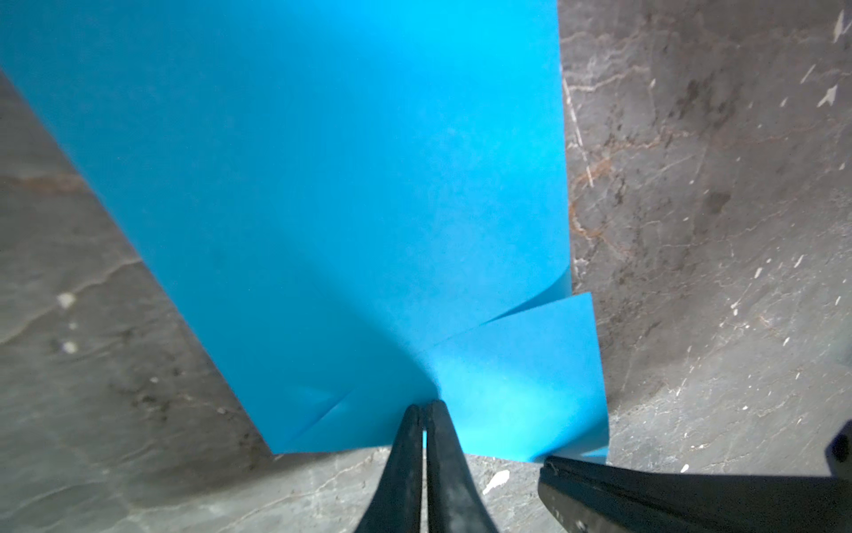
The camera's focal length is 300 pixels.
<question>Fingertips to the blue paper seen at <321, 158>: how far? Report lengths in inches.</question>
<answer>3.1 in.</answer>
